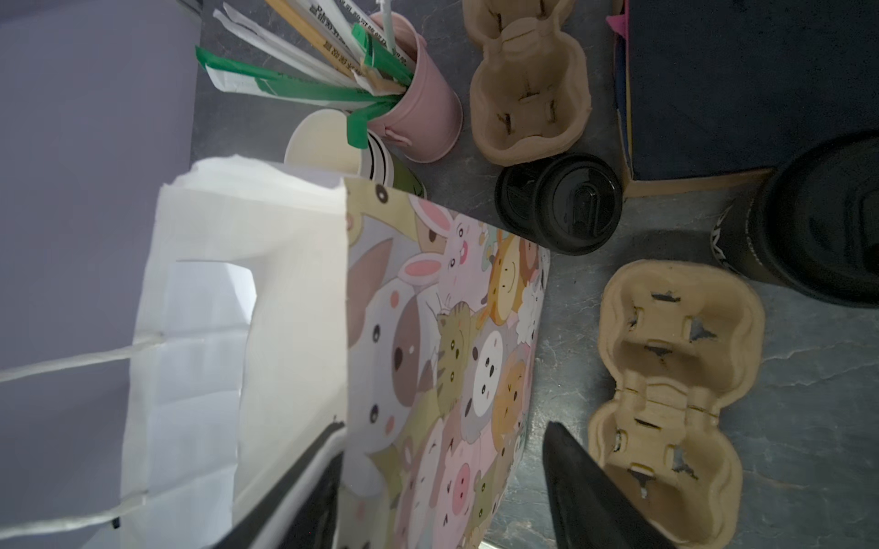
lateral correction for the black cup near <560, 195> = right
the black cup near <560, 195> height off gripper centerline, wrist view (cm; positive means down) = -1.8
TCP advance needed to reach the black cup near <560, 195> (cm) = 21.2
